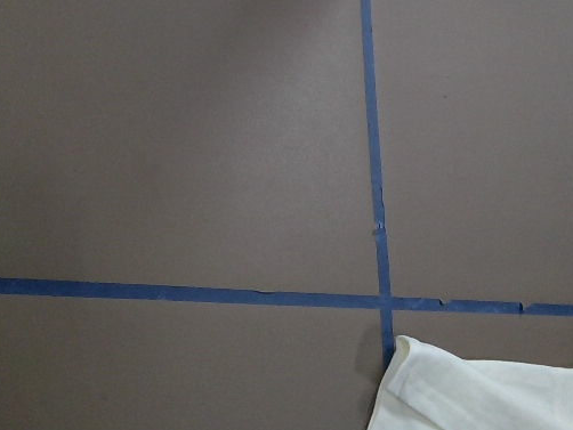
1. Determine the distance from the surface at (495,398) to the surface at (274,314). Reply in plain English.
That's roughly 18.5 centimetres.
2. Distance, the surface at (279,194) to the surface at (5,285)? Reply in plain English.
That's roughly 19.3 centimetres.
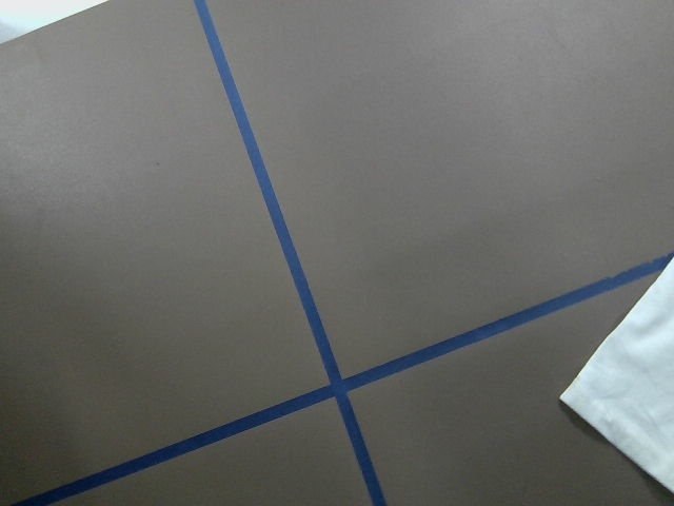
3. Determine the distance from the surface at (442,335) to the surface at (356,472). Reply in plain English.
That's roughly 12.5 centimetres.
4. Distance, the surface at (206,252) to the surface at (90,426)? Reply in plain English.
That's roughly 16.7 centimetres.
